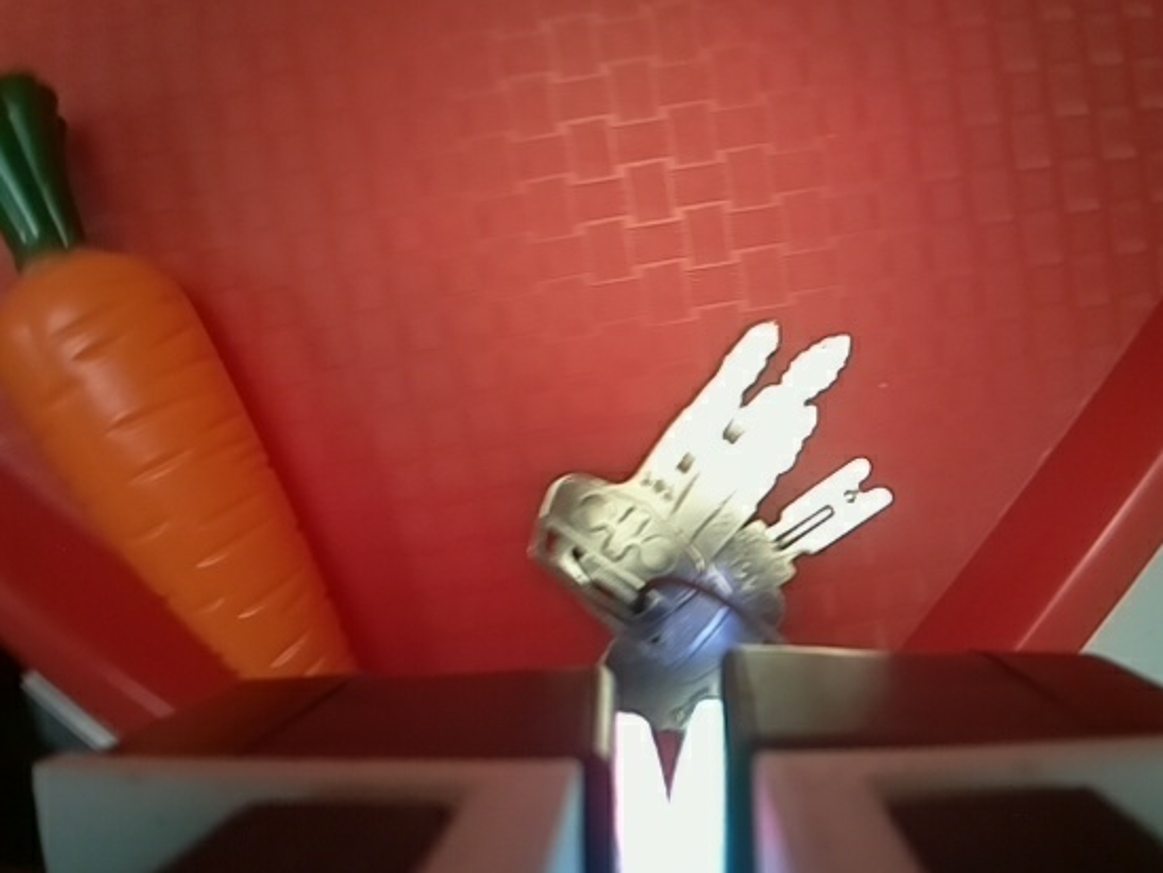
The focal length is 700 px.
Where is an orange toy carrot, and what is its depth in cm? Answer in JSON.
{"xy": [113, 375], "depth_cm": 9.7}
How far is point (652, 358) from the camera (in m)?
0.119
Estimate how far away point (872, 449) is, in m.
0.122
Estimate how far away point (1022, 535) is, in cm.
11.8
